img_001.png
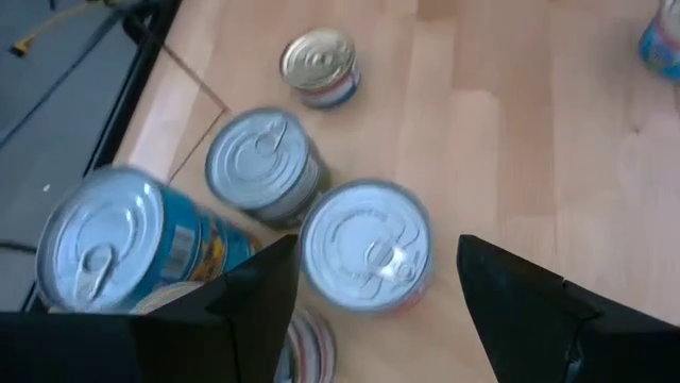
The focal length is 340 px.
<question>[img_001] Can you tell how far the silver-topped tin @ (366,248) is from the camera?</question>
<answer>19.7 cm</answer>
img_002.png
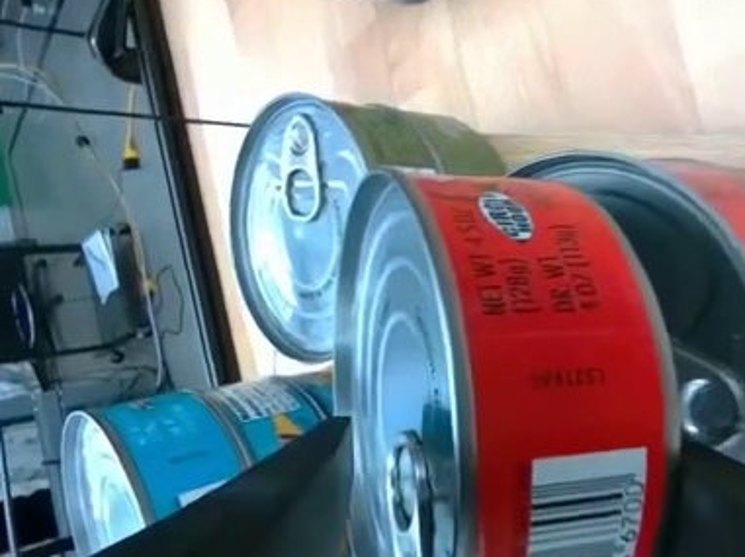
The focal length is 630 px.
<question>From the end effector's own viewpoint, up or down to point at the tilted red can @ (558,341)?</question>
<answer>Up</answer>
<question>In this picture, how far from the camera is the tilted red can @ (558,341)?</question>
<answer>8.3 cm</answer>
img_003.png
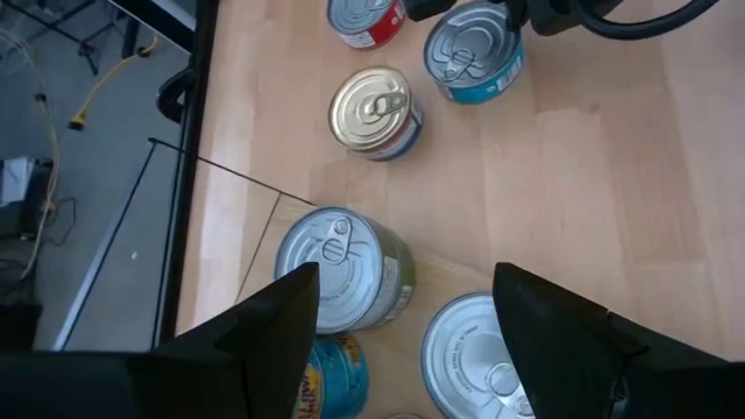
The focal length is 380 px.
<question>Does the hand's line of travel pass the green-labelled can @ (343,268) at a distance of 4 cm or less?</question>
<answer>No</answer>
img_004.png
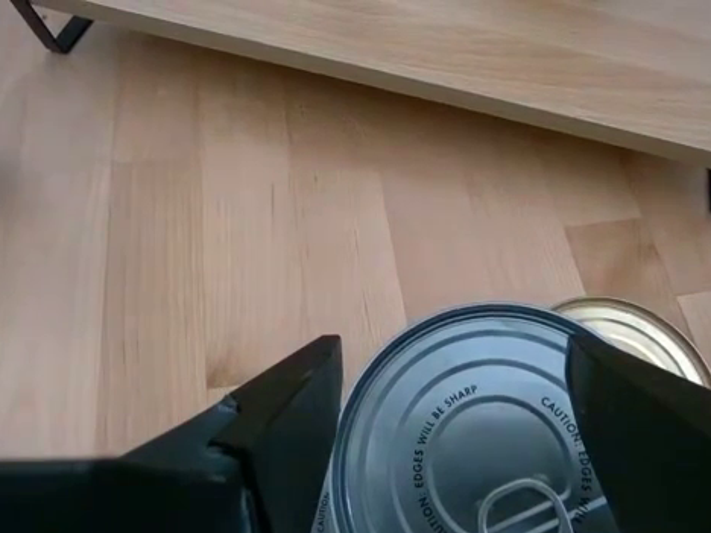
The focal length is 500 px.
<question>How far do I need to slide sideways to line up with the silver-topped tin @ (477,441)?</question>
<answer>Right 0.8 cm</answer>
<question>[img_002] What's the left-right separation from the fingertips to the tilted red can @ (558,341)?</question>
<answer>Right 0.7 cm</answer>
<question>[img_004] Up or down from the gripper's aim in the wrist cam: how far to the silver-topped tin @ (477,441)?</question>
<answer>Down 3.1 cm</answer>
